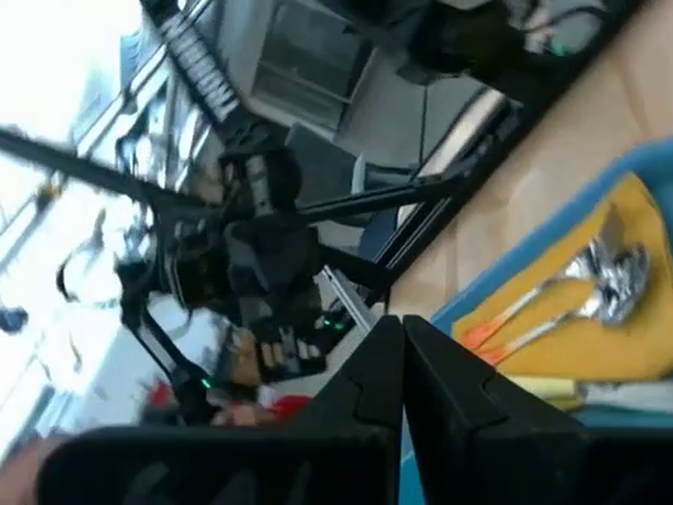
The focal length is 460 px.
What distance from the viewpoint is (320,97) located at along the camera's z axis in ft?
14.765

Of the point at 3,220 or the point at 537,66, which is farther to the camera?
the point at 3,220

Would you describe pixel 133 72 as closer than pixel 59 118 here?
No

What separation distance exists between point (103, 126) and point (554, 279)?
148.41 inches

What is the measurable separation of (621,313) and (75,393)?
318.3cm

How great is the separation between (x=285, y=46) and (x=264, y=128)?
14.385 ft

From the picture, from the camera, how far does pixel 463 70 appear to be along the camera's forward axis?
414 millimetres

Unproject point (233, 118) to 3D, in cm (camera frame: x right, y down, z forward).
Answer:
(-8.8, -11.5, 39.5)

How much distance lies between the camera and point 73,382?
279.0cm

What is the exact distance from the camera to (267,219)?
33.8cm

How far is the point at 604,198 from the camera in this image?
0.294m

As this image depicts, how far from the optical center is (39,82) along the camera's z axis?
3197mm

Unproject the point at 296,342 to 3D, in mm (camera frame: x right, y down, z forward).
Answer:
(-31, 72, 361)

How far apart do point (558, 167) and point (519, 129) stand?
8.6cm

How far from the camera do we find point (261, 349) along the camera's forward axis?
0.360m

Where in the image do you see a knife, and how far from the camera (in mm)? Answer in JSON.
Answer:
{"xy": [647, 397], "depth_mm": 233}

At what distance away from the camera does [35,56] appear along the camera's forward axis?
319.7 cm
